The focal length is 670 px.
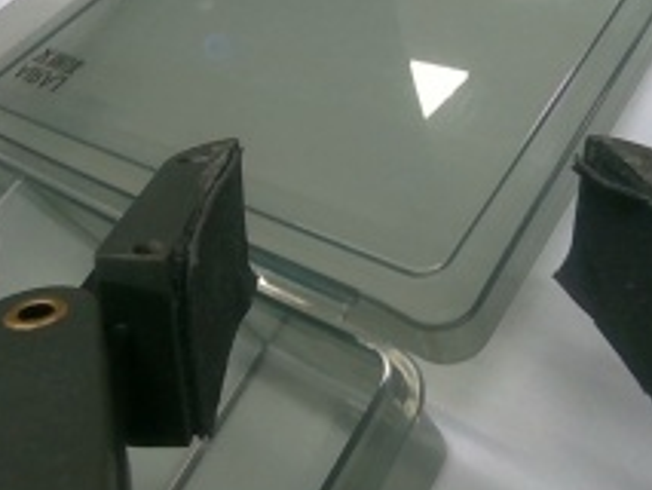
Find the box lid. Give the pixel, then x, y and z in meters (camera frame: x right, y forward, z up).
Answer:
[356, 68], at (0.009, 0.184, 0.050)

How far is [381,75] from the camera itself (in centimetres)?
18.0

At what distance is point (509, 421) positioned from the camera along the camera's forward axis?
4.84 inches

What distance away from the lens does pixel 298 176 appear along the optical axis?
0.17m

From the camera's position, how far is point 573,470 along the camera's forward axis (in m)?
0.11

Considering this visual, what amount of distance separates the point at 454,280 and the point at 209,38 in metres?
0.13

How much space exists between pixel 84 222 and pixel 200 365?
90 mm

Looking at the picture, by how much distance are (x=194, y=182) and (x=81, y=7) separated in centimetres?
20.4

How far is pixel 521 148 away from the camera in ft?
0.49

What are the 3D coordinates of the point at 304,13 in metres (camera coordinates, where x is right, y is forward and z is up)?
(-0.007, 0.206, 0.073)

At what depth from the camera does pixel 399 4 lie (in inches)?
7.53

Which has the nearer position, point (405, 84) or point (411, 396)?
point (411, 396)

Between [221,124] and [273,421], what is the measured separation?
0.09m

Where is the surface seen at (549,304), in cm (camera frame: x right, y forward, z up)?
(4.4, 13.0, -1.2)

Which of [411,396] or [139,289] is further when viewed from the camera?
[411,396]

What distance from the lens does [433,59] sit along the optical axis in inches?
6.90

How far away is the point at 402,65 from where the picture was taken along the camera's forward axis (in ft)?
0.58

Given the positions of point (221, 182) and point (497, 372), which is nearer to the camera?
point (221, 182)
